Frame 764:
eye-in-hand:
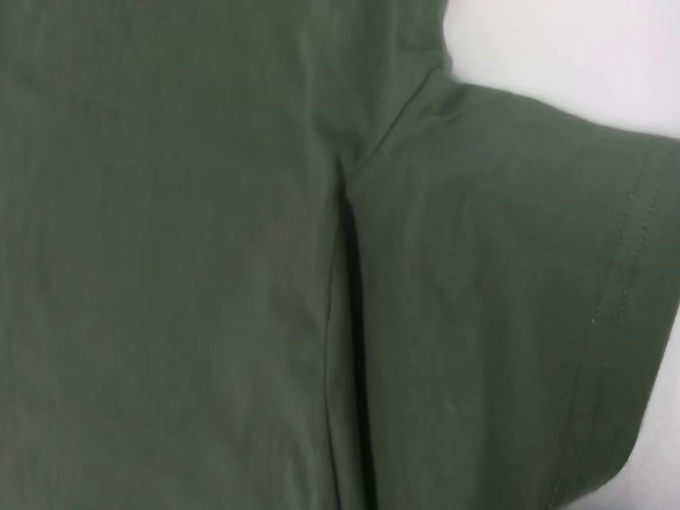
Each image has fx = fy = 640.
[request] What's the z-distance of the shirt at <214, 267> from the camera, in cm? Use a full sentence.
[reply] The depth of the shirt at <214, 267> is 25.4 cm.
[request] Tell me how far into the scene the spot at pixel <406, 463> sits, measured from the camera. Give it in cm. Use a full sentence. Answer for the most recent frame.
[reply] From where the picture was taken, the spot at pixel <406, 463> is about 21.1 cm away.
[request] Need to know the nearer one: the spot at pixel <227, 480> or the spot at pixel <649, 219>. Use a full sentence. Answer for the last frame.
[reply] Comparing the spot at pixel <227, 480> and the spot at pixel <649, 219>, the smaller distance from the camera belongs to the spot at pixel <649, 219>.
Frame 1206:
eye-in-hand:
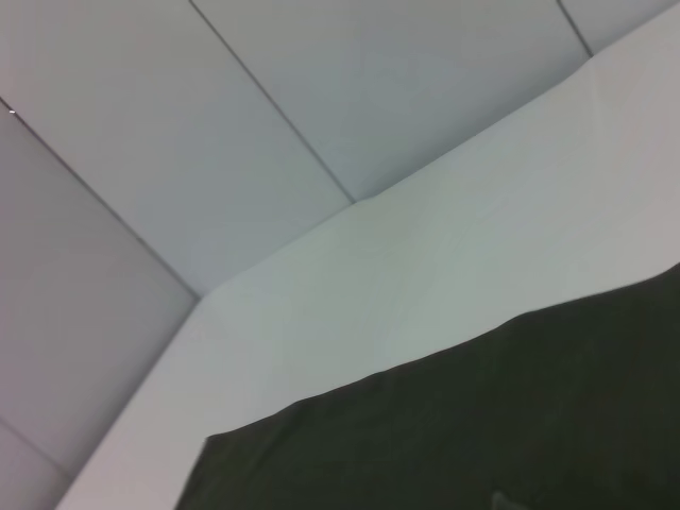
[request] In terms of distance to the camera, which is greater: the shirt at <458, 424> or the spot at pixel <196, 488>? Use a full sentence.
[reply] Comparing the spot at pixel <196, 488> and the shirt at <458, 424>, the more distant object is the spot at pixel <196, 488>.
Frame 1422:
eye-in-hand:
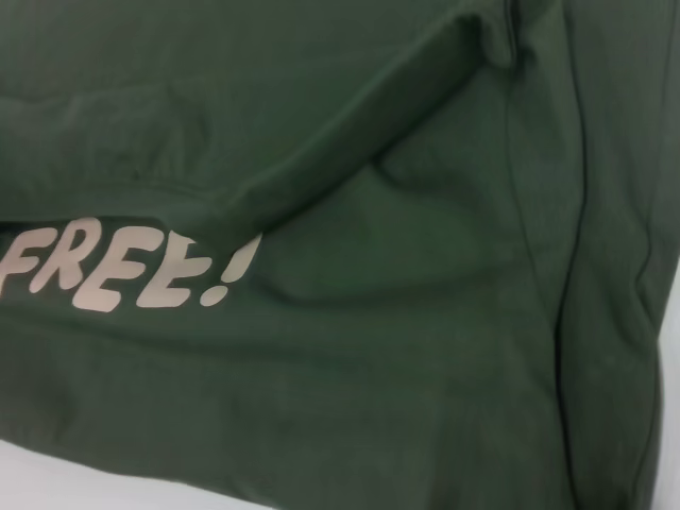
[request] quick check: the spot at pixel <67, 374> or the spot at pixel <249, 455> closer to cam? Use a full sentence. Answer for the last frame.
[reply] In the comparison between the spot at pixel <67, 374> and the spot at pixel <249, 455>, the closer to the camera is the spot at pixel <249, 455>.
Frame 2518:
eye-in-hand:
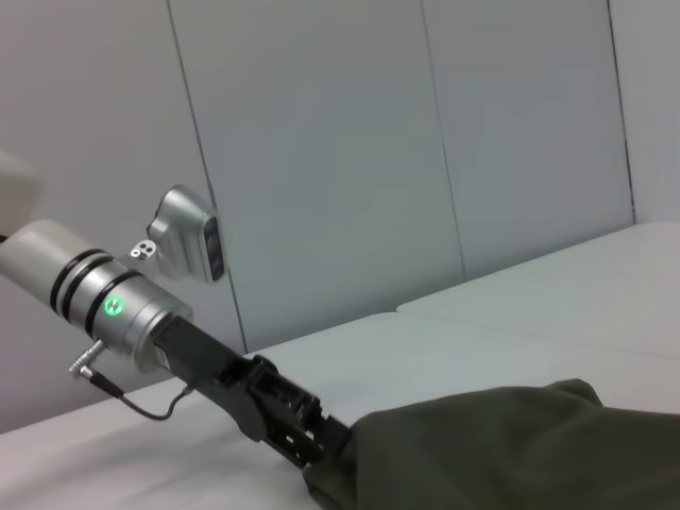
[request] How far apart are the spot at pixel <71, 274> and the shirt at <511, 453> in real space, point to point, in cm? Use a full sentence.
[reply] The actual distance between the spot at pixel <71, 274> and the shirt at <511, 453> is close to 34.4 cm.
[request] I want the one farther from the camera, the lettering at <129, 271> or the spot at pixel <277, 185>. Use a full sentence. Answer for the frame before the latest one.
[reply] Looking at the lettering at <129, 271> and the spot at pixel <277, 185>, the one further back is the lettering at <129, 271>.
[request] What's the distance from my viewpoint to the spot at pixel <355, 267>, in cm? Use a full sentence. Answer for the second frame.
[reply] The camera sees the spot at pixel <355, 267> at a depth of 82.7 cm.
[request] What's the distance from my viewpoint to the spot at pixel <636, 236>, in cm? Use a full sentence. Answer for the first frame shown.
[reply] The spot at pixel <636, 236> lies at roughly 19.1 cm from the camera.
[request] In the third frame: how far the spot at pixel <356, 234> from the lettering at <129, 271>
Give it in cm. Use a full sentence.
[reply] The vector from the spot at pixel <356, 234> to the lettering at <129, 271> has a length of 13.3 cm.
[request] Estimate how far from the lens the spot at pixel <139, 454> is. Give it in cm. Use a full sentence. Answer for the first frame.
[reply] The range from the camera to the spot at pixel <139, 454> is 26.3 cm.
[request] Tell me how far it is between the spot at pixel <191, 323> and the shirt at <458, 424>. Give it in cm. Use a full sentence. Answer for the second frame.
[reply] Between the spot at pixel <191, 323> and the shirt at <458, 424>, the distance is 78.3 cm.
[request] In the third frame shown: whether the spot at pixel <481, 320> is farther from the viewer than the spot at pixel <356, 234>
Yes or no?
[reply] no
